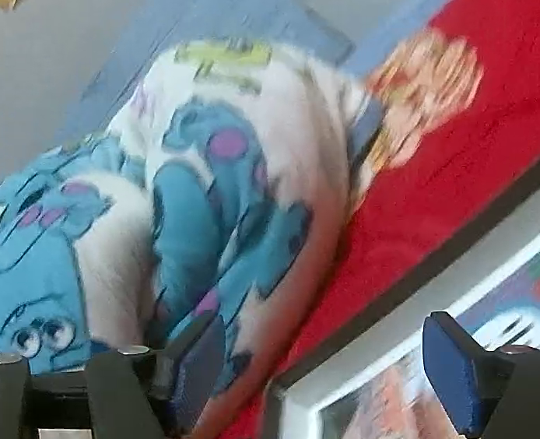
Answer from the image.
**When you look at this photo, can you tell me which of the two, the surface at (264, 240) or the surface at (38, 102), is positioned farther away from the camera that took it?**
surface at (38, 102)

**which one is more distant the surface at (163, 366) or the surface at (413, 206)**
surface at (413, 206)

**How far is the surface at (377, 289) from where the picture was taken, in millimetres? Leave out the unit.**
456

